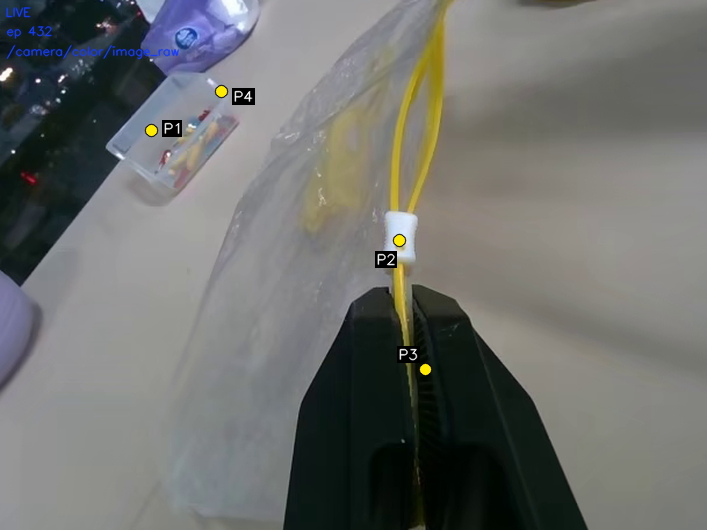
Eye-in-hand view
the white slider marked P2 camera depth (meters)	0.097
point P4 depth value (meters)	0.399
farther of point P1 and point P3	point P1
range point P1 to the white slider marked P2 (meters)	0.433
